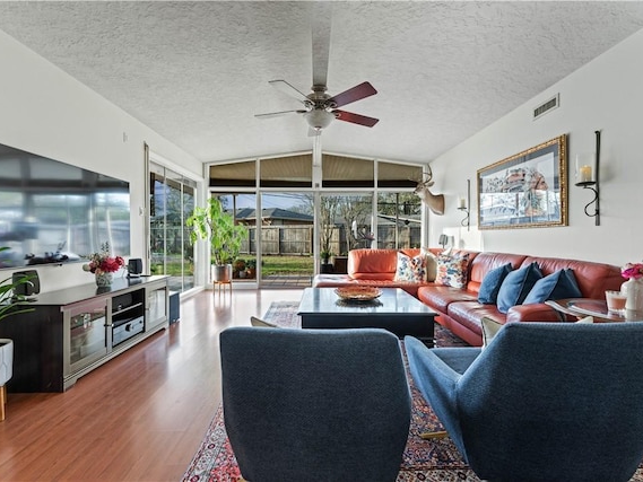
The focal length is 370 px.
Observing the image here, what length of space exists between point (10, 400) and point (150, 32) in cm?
282

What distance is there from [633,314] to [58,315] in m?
3.69

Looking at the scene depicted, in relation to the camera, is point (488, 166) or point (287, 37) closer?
point (287, 37)

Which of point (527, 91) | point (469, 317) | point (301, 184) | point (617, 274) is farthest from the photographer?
point (301, 184)

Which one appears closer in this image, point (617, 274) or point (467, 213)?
point (617, 274)

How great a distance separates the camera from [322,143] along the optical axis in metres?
6.95

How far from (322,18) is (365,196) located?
5.28 meters

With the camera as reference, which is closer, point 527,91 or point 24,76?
point 24,76

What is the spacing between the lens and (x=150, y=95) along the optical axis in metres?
3.98

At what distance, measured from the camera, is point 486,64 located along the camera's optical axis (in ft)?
11.1

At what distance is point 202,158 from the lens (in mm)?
6997

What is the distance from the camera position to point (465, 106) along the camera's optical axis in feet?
14.6

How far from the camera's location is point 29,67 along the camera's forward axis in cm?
291

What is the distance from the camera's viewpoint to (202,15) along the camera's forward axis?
2715 mm

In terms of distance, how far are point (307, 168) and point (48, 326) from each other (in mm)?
5747

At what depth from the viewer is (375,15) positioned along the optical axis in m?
2.79

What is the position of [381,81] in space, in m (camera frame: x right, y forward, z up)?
(0.65, 4.01, 1.74)

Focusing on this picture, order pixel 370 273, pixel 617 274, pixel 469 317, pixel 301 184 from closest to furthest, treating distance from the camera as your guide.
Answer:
pixel 617 274
pixel 469 317
pixel 370 273
pixel 301 184

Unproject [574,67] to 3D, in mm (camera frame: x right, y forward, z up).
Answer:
(2221, 3230, 1527)

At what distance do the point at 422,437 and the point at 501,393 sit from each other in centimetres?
97

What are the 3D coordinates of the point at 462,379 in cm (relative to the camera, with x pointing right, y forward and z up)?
(53, 137, -52)

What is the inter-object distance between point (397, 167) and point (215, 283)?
430 centimetres

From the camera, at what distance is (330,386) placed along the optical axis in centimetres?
119
